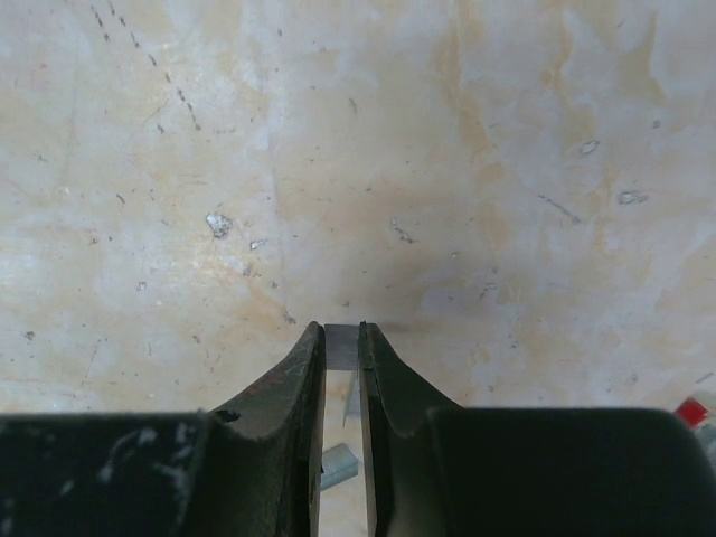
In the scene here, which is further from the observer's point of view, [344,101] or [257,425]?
[344,101]

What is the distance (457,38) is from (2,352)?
20.4cm

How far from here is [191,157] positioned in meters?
0.146

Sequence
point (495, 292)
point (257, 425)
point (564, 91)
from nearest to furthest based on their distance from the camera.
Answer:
1. point (257, 425)
2. point (564, 91)
3. point (495, 292)

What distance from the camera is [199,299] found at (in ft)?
0.540

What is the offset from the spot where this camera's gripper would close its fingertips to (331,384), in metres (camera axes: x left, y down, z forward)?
(0.007, 0.026, 0.031)

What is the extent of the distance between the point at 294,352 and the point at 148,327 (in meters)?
0.085

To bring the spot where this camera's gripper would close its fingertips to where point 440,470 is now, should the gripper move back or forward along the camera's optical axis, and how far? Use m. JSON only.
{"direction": "back", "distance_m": 0.111}

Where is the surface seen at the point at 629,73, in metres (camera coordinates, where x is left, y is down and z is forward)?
(-0.087, -0.064, 0.139)

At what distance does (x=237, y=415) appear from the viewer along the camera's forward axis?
0.073 meters

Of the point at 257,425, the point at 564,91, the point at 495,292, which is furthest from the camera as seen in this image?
the point at 495,292

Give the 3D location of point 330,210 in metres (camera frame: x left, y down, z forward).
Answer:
(0.009, -0.021, 0.153)

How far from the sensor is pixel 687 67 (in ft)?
0.454

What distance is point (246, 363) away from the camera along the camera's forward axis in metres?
0.175

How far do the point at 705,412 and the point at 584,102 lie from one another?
0.450 feet

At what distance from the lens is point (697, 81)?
140 mm

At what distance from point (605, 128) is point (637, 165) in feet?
0.059

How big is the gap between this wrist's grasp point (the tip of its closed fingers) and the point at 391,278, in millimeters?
28

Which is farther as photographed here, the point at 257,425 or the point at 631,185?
the point at 631,185

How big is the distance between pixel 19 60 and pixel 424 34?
12.5 cm

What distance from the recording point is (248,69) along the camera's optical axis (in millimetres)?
136

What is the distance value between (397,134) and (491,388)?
110 millimetres

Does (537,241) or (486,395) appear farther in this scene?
(486,395)

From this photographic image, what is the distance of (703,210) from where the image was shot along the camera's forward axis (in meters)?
0.156

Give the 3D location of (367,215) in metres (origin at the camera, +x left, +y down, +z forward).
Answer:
(-0.003, -0.020, 0.154)

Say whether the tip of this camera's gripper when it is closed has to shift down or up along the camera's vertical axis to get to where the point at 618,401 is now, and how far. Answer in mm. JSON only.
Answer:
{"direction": "down", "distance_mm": 35}

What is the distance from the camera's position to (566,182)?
0.496 ft
